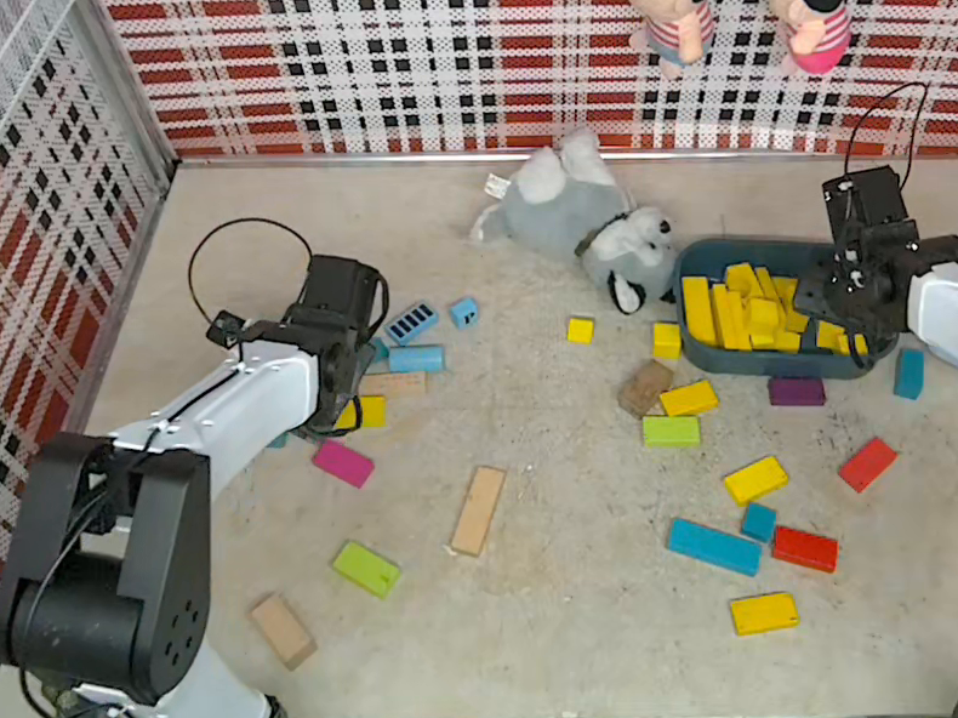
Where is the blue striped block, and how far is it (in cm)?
(415, 318), 105.4 cm
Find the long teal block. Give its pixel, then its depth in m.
(700, 541), 0.892 m
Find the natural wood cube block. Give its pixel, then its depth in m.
(281, 625), 0.825 m
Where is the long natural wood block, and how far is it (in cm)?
(471, 535), 89.2 cm
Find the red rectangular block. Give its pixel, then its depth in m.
(816, 553), 0.886 m
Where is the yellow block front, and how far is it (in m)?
(768, 611), 0.846 m
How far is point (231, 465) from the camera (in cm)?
55.6
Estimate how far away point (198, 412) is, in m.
0.547
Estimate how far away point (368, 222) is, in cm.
117.5
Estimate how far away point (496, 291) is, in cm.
109.4
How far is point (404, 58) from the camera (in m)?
1.166
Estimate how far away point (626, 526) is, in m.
0.906
